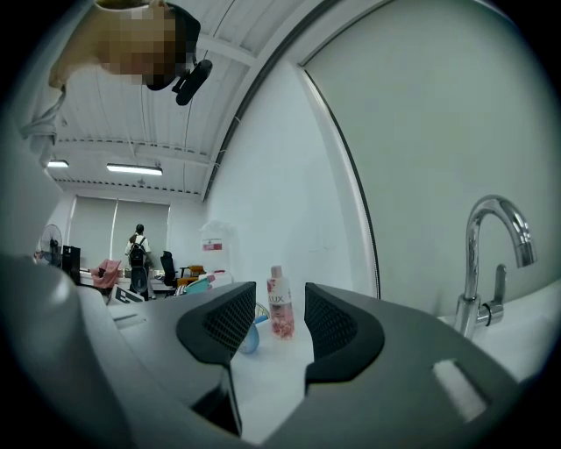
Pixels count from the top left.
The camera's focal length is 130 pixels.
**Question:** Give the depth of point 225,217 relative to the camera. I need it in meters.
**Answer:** Depth: 1.47 m.

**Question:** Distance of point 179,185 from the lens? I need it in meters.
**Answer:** The depth is 3.22 m.

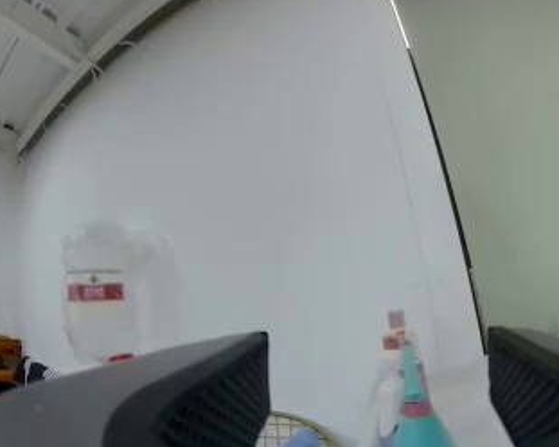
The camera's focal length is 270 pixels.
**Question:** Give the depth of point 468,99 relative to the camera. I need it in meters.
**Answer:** Depth: 0.68 m.

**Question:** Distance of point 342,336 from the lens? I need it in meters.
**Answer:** The depth is 0.63 m.

